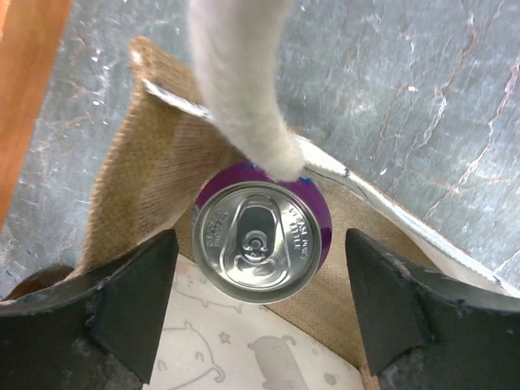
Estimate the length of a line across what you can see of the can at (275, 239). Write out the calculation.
Real size ≈ 5.9 cm
Edges: (192, 217), (327, 253)
Size in the image = sqrt((327 - 192)^2 + (253 - 217)^2) = 140 px
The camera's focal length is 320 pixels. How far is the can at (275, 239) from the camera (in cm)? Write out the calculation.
Depth = focal length * real size / size in the image = 320 * 5.9 / 140 = 13.5 cm
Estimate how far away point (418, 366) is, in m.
0.079
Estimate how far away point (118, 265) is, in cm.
10.1
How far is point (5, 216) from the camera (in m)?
0.269
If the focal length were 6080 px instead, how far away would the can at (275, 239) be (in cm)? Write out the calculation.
Depth = focal length * real size / size in the image = 6080 * 5.9 / 140 = 256.2 cm
